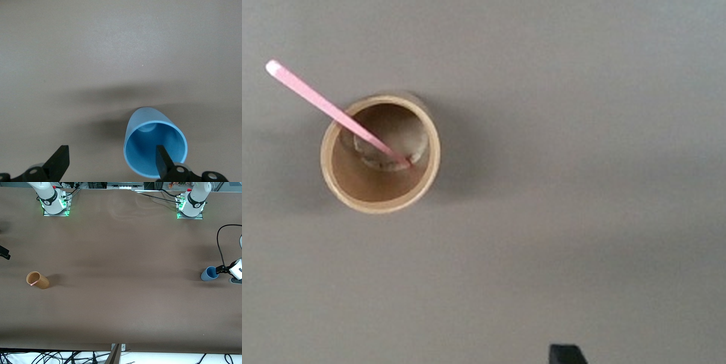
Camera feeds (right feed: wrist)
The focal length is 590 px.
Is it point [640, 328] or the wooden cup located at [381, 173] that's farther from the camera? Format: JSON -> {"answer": "point [640, 328]"}
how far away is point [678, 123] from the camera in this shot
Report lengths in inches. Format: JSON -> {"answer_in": 21.3}
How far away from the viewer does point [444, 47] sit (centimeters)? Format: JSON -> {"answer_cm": 50.6}
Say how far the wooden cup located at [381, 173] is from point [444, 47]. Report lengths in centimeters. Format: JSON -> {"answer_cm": 12.2}
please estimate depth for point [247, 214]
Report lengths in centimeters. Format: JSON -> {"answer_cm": 51.8}
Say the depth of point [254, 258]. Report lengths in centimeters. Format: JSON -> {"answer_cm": 52.8}
